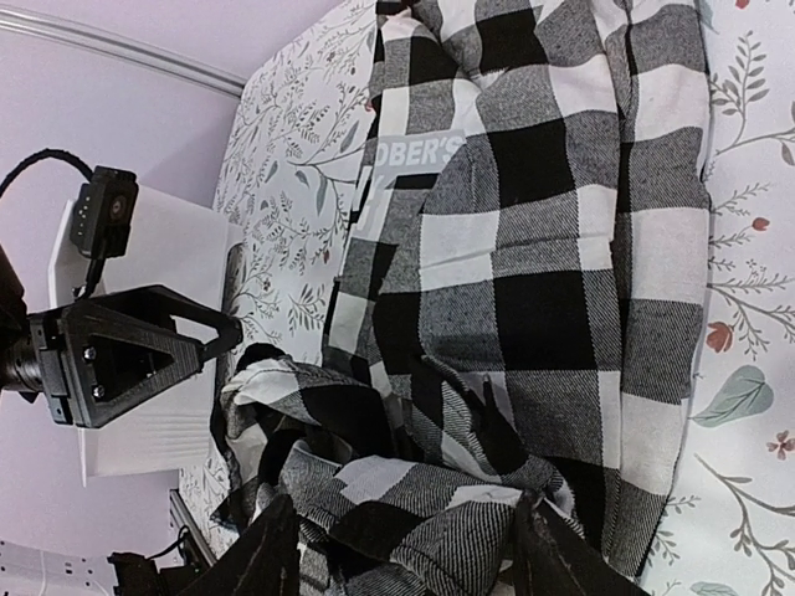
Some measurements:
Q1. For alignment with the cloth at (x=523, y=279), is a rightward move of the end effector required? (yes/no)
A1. Yes.

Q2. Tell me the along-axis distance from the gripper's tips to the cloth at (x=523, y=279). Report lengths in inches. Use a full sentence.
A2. Looking down the gripper's axis, the fingertips are behind the cloth at (x=523, y=279) by 3.6 inches.

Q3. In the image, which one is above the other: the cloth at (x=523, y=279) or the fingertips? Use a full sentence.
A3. In the image, the cloth at (x=523, y=279) is above the fingertips.

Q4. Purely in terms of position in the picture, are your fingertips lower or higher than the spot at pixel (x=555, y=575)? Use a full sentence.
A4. The fingertips are higher in the picture.

